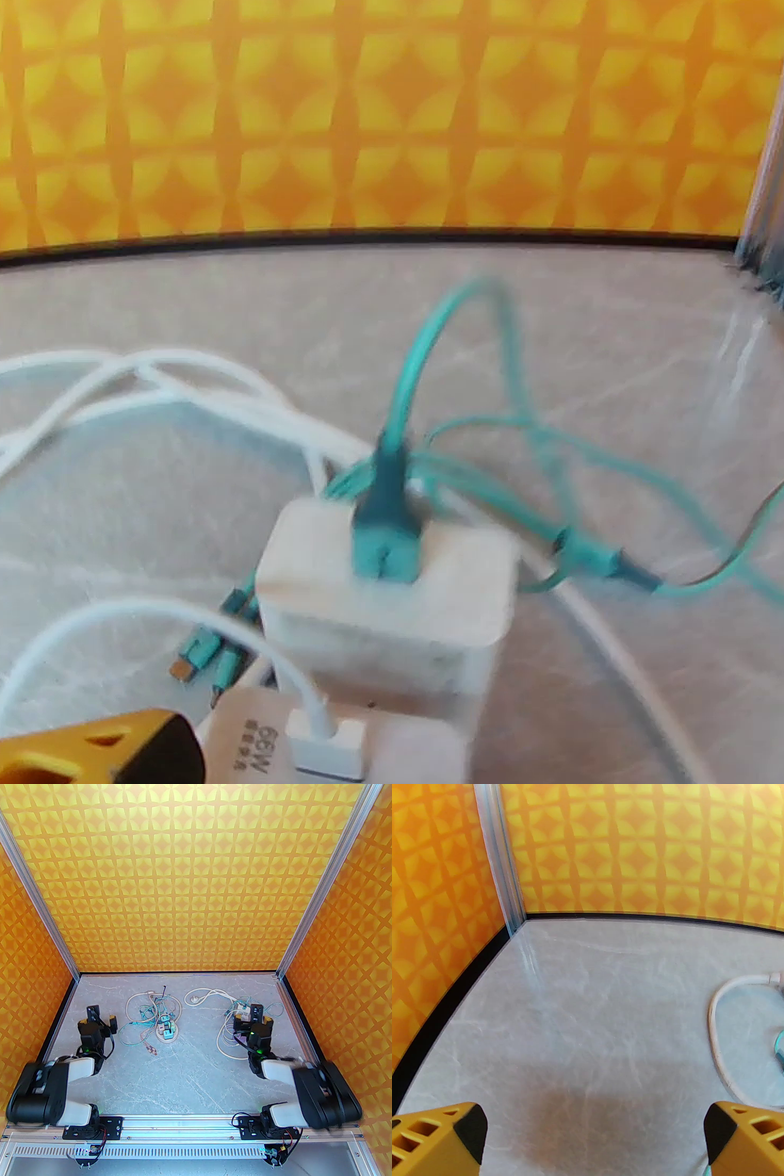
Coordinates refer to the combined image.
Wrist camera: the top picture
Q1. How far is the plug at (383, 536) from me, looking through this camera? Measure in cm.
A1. Around 13.9 cm.

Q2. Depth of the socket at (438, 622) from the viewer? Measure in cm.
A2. Around 14.1 cm.

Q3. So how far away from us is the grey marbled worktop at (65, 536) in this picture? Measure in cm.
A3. Around 26.1 cm.

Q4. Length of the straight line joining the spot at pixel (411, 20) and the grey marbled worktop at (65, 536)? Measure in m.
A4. Around 0.335 m.

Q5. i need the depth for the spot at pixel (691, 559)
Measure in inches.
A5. Around 10.0 in.

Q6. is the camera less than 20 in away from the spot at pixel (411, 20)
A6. Yes.

